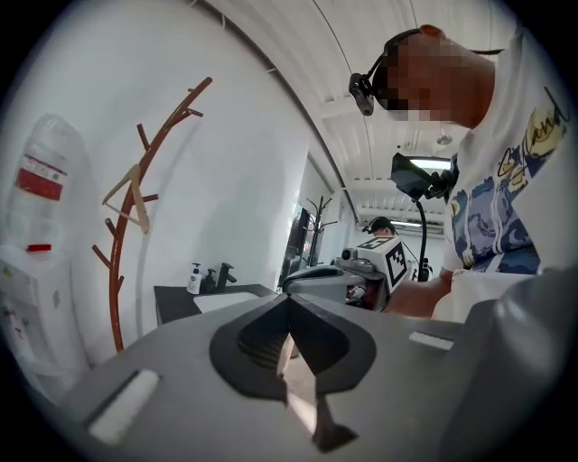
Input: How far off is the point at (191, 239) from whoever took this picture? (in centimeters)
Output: 66.4
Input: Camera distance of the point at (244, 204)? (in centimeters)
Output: 93.7
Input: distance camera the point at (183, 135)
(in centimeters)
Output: 54.1
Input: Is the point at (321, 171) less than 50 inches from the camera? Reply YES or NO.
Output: NO.
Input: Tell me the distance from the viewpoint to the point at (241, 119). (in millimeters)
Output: 804
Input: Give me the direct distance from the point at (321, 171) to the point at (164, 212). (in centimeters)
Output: 230.9
